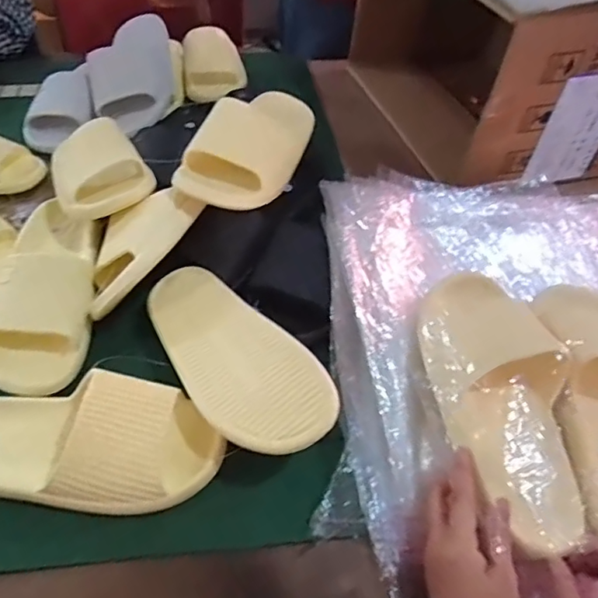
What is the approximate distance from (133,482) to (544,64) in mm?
603

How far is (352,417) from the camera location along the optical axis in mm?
487

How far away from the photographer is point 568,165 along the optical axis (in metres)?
0.749

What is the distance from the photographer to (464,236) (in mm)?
599

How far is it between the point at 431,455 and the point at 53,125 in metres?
0.657

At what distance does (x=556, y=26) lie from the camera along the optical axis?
582 mm

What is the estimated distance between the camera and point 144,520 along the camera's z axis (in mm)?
445

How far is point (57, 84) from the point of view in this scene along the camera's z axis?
75.9 cm

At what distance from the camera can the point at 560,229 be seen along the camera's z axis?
1.979ft

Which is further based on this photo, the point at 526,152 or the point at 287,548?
the point at 526,152

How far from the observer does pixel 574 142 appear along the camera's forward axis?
2.392ft

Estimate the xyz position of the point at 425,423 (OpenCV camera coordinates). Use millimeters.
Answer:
(109, 109, 480)

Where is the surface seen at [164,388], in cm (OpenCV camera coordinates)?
(-11.8, 7.9, 46.7)

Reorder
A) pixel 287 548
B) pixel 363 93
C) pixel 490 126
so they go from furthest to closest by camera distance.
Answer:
1. pixel 363 93
2. pixel 490 126
3. pixel 287 548

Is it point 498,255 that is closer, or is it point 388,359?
point 388,359

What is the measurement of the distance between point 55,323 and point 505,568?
0.449 metres

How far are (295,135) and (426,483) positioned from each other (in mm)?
404

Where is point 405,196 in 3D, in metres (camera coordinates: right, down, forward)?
(0.116, -0.112, 0.601)

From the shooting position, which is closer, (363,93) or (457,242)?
(457,242)

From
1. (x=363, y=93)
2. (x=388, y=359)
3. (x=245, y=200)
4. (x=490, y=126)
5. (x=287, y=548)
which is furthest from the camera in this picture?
(x=363, y=93)

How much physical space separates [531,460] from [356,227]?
0.260 m

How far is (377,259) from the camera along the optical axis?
1.775 ft

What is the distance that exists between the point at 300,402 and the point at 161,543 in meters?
0.163
